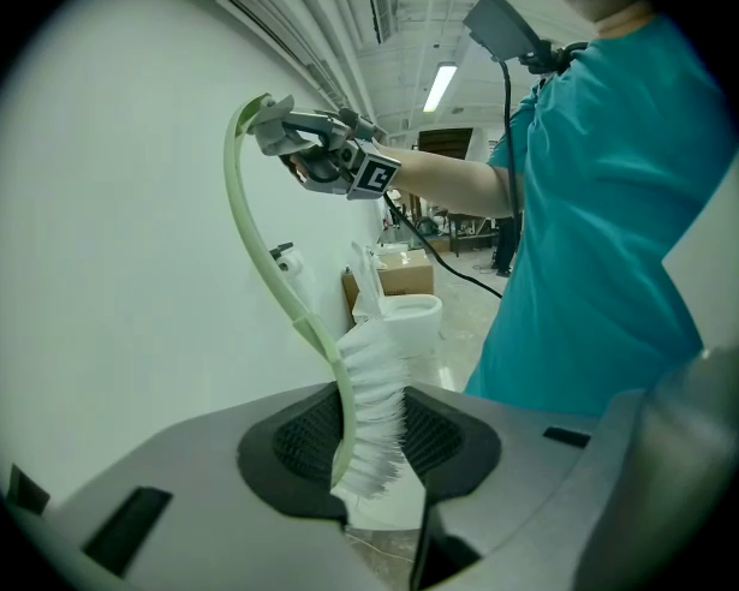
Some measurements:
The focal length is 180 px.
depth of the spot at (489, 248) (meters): 3.6
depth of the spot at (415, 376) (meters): 1.3
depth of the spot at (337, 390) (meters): 0.1
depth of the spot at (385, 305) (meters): 1.4
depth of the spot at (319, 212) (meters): 1.3
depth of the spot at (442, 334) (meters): 1.6
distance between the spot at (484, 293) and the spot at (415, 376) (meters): 1.5
